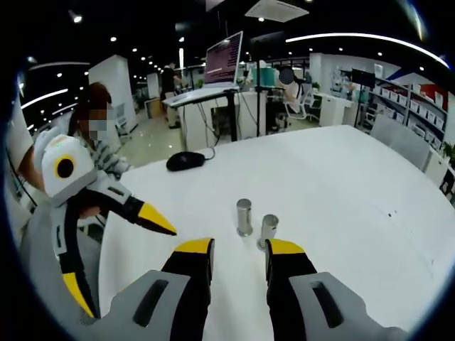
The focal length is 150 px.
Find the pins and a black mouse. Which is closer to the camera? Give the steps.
Pins: at (244, 217), depth ~ 19.6 cm
Black mouse: at (185, 161), depth ~ 37.9 cm
Comparison: 19.6 < 37.9
Answer: pins
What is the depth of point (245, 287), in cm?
15.2
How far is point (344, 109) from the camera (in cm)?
256.7
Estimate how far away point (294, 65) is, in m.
4.200
